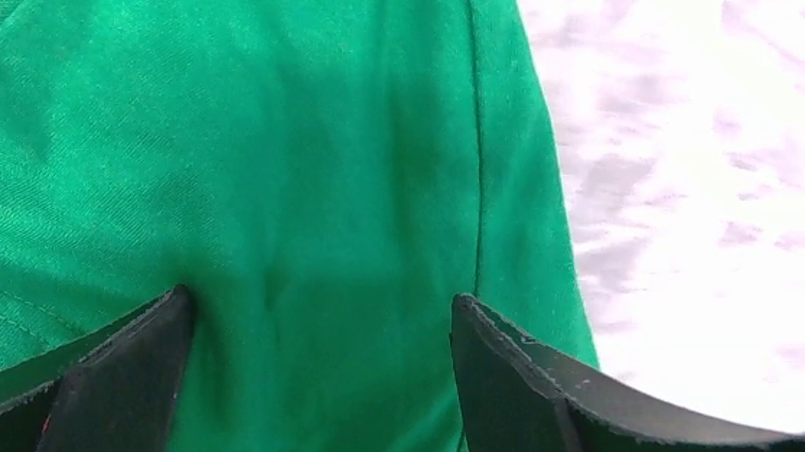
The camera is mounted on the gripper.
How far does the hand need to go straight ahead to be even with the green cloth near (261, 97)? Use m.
Close to 0.039 m.
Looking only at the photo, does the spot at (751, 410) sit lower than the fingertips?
Yes.
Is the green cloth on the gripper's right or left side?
Looks like left.
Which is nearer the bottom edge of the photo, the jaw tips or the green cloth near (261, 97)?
The jaw tips are closer to the bottom edge than the green cloth near (261, 97).
